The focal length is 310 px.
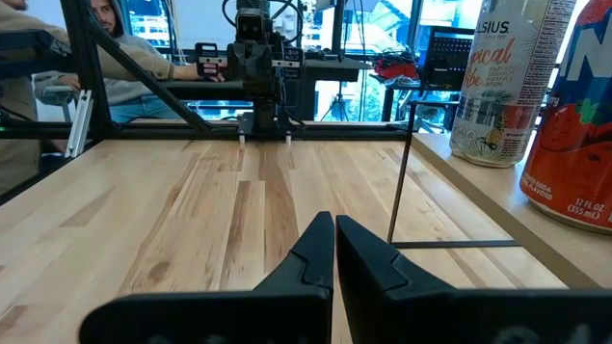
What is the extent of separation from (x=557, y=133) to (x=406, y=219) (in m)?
0.30

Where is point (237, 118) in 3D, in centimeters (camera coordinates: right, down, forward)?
(-17.3, -13.7, 79.5)

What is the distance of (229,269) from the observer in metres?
0.34

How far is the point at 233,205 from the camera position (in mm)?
463

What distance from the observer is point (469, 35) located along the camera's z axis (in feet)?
7.32

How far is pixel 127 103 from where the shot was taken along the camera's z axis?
64.00 inches

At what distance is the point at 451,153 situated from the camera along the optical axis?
272mm

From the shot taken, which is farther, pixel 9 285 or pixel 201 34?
pixel 201 34

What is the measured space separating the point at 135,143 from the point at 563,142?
0.74 m

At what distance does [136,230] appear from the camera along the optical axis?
0.40 metres

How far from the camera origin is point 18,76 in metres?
0.72

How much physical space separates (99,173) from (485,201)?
0.58 m

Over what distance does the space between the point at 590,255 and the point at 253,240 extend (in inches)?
12.55

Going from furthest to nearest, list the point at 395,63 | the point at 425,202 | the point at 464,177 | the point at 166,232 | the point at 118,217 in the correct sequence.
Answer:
the point at 395,63
the point at 425,202
the point at 118,217
the point at 166,232
the point at 464,177

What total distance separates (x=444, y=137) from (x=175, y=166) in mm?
472

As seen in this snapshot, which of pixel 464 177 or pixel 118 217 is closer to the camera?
pixel 464 177

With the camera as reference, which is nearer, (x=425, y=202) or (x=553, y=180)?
(x=553, y=180)

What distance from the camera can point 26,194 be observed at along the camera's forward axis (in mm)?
466

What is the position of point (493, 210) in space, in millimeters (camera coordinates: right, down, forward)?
(119, 24, 194)

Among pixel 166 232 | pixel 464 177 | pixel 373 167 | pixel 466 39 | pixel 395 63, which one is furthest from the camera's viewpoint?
pixel 395 63

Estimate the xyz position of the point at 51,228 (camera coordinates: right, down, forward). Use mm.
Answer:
(-319, 71, 393)

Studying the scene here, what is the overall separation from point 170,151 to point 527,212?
0.63 metres

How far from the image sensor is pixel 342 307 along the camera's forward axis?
297mm
